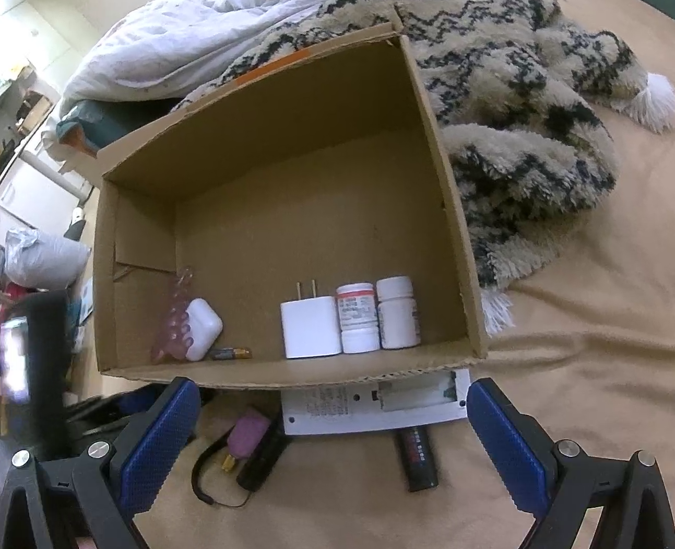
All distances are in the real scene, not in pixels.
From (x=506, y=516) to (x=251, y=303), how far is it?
261mm

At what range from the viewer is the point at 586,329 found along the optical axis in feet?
0.54

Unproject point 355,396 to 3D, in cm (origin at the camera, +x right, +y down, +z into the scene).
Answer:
(1.1, 7.4, 18.7)

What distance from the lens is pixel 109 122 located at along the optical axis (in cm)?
45.3

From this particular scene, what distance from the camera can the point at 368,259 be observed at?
24.3cm

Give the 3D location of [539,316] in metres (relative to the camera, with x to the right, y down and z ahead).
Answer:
(0.139, 0.028, 0.190)

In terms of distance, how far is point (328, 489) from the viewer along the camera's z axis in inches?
7.47

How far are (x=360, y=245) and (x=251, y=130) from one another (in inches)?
4.98

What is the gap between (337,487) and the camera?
0.619 ft

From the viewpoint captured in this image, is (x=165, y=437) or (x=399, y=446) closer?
(x=165, y=437)

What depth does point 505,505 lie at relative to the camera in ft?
0.47

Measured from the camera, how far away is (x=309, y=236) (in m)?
0.26

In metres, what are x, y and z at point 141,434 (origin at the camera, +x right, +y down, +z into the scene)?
(-0.054, 0.043, 0.069)

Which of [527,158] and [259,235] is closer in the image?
[527,158]

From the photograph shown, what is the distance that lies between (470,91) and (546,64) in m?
0.13

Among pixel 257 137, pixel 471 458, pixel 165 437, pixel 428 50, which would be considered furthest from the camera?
pixel 428 50

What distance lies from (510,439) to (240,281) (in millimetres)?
253

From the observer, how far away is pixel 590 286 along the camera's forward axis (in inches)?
7.10

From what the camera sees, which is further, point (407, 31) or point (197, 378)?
point (407, 31)

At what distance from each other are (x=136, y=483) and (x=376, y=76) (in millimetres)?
236

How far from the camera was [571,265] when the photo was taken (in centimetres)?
19.3

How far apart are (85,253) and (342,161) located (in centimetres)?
206.5

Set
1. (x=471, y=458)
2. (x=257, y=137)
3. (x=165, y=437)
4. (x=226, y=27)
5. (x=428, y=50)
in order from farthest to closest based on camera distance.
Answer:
(x=226, y=27) → (x=428, y=50) → (x=257, y=137) → (x=471, y=458) → (x=165, y=437)
